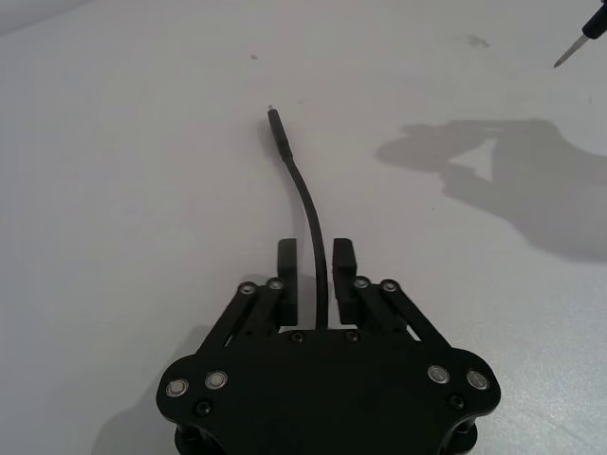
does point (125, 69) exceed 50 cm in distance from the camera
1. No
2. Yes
1
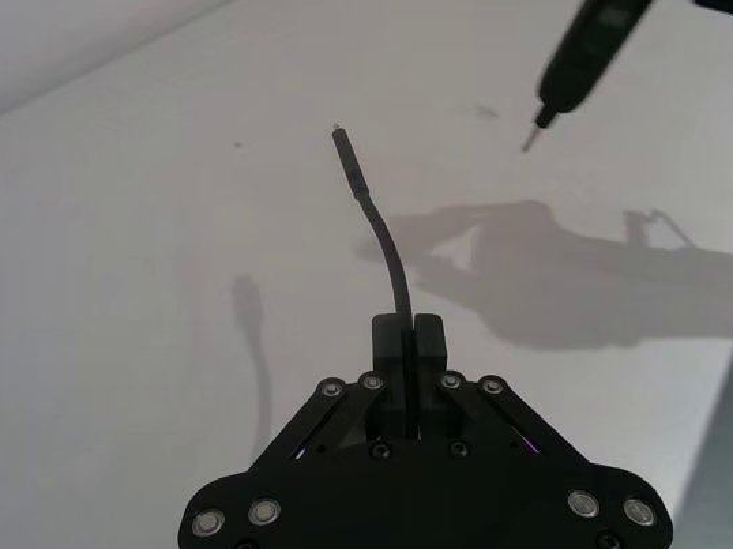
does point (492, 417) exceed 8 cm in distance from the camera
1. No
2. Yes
2
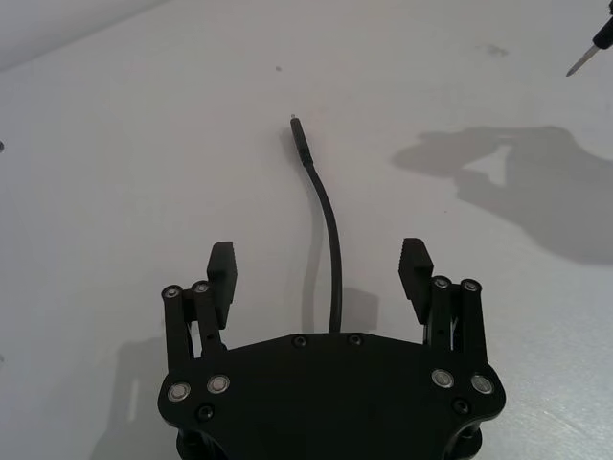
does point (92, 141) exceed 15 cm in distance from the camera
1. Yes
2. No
1
